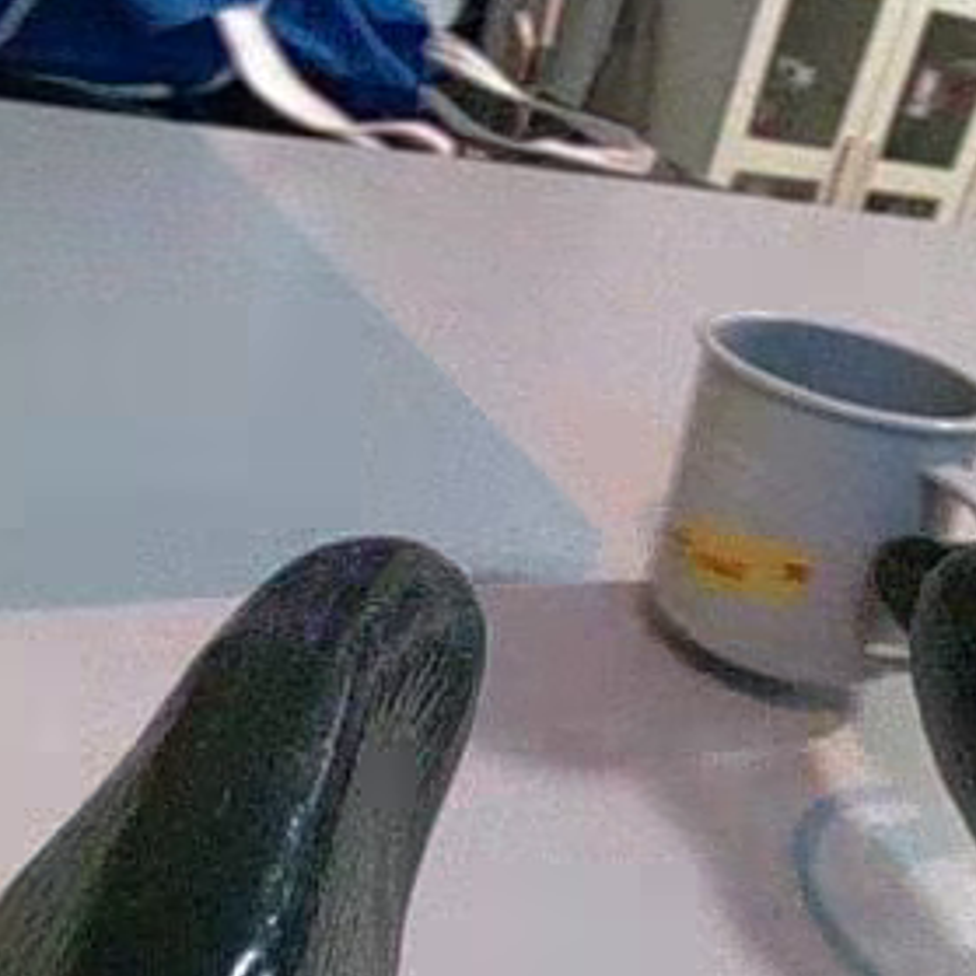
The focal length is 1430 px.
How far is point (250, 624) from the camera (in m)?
0.084
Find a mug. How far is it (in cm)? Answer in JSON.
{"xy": [837, 439], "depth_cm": 33.2}
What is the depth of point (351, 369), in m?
0.513
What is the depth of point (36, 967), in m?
0.062
